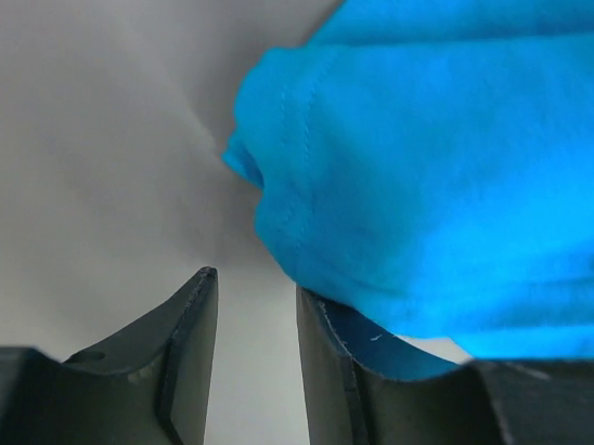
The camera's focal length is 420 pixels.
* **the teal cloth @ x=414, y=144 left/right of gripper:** right
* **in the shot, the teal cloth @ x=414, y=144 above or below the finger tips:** above
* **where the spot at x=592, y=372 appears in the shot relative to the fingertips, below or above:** below
